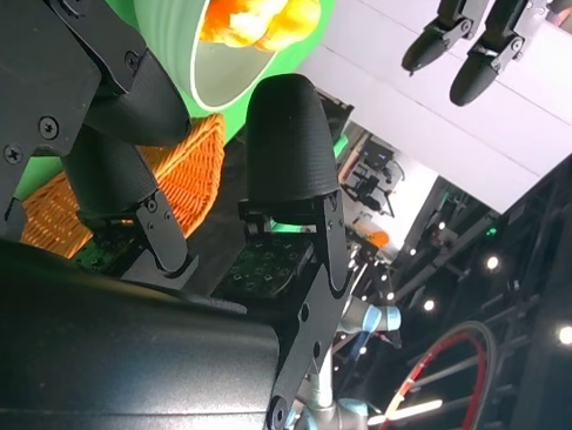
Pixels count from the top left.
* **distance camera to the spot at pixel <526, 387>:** 12.0 feet
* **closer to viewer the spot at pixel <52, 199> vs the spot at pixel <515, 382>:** the spot at pixel <52, 199>
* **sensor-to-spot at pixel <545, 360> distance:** 11.9 feet
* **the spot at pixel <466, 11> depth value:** 1.2 feet
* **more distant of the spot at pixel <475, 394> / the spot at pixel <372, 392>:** the spot at pixel <372, 392>
